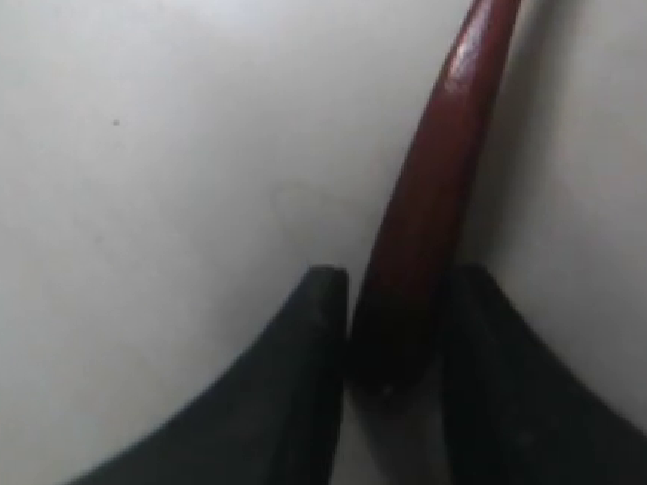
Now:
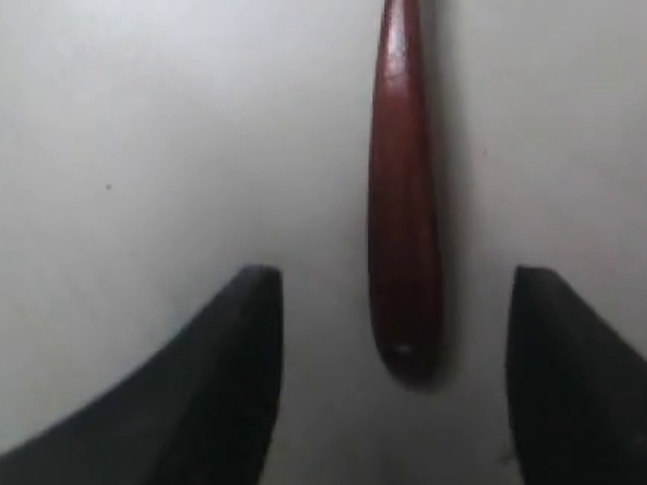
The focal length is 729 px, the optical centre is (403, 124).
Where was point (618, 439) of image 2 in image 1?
on the gripper
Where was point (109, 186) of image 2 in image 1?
[115, 119]
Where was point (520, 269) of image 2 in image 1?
on the gripper
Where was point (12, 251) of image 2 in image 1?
[22, 194]
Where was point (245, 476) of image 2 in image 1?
on the gripper
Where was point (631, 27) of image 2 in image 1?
out of view
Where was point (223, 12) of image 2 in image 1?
out of view
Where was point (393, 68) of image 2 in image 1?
moved
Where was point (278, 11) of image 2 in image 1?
out of view
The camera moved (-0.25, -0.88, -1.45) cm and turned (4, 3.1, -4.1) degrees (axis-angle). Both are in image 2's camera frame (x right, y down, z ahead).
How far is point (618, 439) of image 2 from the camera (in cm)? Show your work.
In image 1: it moves with the camera, so can't triangulate
Depth ≈ 7.1 cm
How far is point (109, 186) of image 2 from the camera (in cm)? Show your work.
In image 1: (115, 119)
Lens distortion: small
With the camera's turn undone = (115, 119) rotated by (-4, -3.1, 4.1) degrees = (67, 148)
Shift in x = 67 − 109 = -42 px
Pixels from centre = 67 − 403 = -336 px
Depth = (focal length × move right − pixels from centre × move ahead) / shift = (729 × (-0.25) − (-336) × (-1.45)) / (-42) = (-182.25 − 487.2) / (-42) = -669.45 / (-42) = 15.9 cm
